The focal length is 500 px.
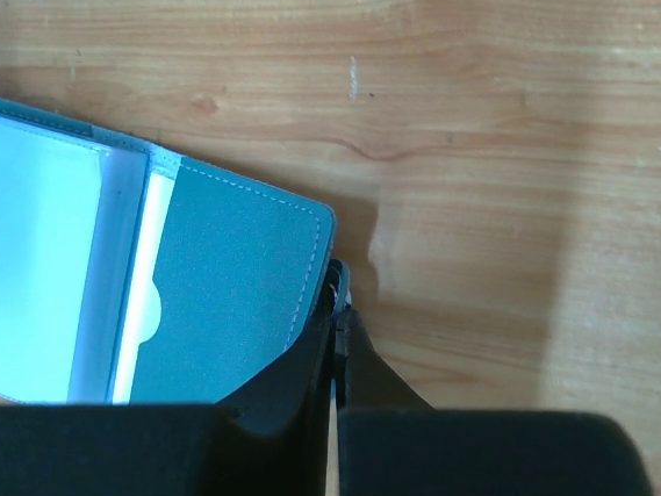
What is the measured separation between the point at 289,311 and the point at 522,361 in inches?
2.65

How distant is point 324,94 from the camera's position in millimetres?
148

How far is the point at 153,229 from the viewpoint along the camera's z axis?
0.540 feet

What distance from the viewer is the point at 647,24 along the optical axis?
116 mm

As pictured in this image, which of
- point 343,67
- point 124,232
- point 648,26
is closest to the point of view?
point 648,26

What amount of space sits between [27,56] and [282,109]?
4.22 inches

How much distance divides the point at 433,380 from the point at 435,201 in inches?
2.05

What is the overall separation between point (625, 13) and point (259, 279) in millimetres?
119

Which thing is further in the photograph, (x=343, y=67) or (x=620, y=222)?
(x=343, y=67)

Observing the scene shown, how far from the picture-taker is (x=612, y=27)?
0.119m

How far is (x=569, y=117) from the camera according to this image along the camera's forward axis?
12.4 cm

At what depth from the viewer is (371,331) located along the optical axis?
0.491 ft

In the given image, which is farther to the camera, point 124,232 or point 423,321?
point 124,232

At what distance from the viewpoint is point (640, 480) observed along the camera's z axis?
0.098ft

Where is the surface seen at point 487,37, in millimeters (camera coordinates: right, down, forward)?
(41, -55, 130)

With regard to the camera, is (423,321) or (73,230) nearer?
(423,321)

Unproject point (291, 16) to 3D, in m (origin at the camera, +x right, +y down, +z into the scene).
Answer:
(-0.011, -0.069, 0.150)

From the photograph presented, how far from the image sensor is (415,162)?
14.0 cm

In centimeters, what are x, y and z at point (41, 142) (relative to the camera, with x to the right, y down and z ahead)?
(-9.1, -3.3, 16.3)

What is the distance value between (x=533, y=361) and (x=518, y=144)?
0.193ft

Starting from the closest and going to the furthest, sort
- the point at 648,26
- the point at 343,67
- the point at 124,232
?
the point at 648,26 < the point at 343,67 < the point at 124,232

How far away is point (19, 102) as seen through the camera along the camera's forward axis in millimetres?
193
